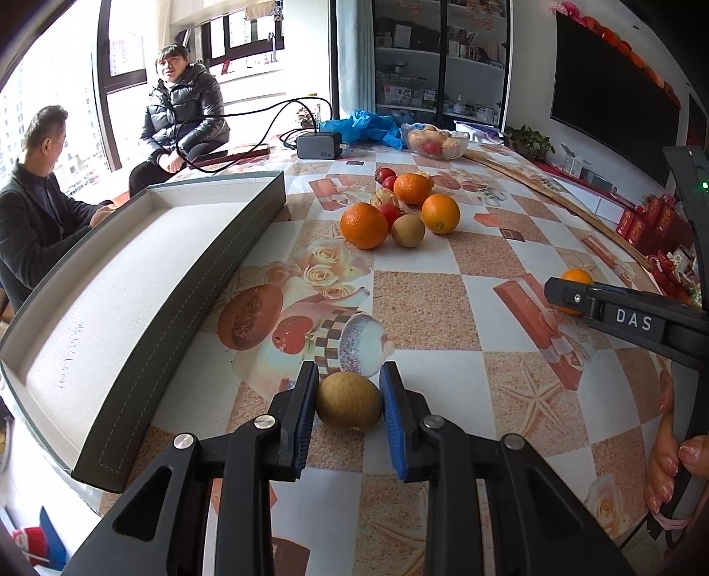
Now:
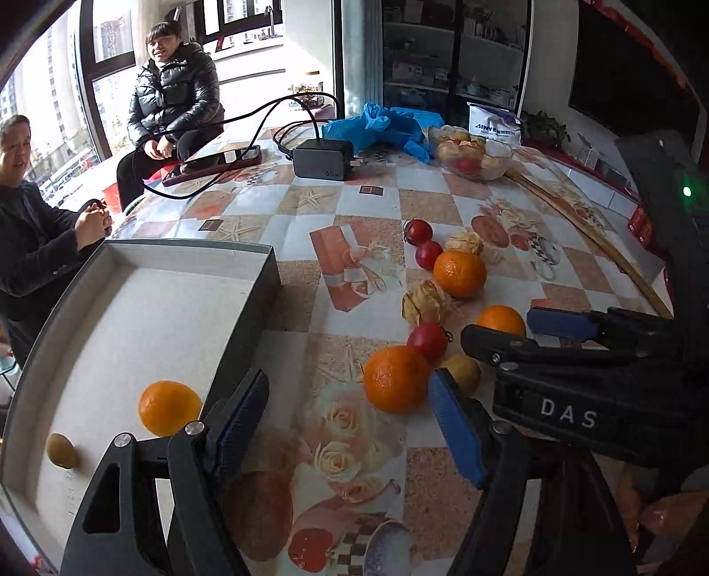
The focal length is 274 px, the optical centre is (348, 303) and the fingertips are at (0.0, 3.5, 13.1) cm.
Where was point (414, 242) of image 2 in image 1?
[382, 181]
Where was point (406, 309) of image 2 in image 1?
[371, 200]
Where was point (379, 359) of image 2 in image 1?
[350, 210]
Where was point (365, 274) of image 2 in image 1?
[346, 196]
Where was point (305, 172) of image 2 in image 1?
[305, 153]
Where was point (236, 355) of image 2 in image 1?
[248, 220]
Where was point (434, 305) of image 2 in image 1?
[391, 198]
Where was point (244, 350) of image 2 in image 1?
[255, 223]
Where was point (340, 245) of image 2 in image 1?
[330, 186]
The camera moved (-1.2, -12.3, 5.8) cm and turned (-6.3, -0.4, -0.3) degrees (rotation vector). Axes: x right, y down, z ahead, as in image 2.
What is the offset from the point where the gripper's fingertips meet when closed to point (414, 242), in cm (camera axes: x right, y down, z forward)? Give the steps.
Match in image 1: (382, 181)
Lens distortion: too large to triangulate
Depth by eye ≈ 21.5 cm
Right of the camera ≈ 5.4 cm
Down from the camera ≈ -5.0 cm
From the fingertips = (right, down, depth) − fingertips = (5.4, -5.0, 21.5) − (0.0, 3.5, 13.1) = (5.4, -8.5, 8.4) cm
Would the fingertips close on that exact spot? no
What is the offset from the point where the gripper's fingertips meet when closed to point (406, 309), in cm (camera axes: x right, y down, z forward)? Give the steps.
Match in image 1: (371, 200)
Lens distortion: small
Without the rotation = (371, 200) rotated by (6.3, 0.4, 0.3) degrees = (375, 164)
Parallax in y = 164 − 309 = -145 px
Pixels from centre = 164 − 303 = -139 px
Depth = (focal length × move down − pixels from centre × move ahead) / parallax = (274 × (-12.3) − (-139) × 5.8) / (-145) = (-3370.2 − (-806.2)) / (-145) = -2564 / (-145) = 17.7 cm
Right of the camera = (x − centre x) × depth / focal length = (406 − 348) × 17.7 / 274 = 3.7 cm
Down from the camera = (y − centre y) × depth / focal length = (309 − 303) × 17.7 / 274 = 0.4 cm
From the fingertips = (right, down, depth) − fingertips = (3.7, 0.4, 17.7) − (0.0, 3.5, 13.1) = (3.7, -3.1, 4.6) cm
Would the fingertips close on that exact spot? no
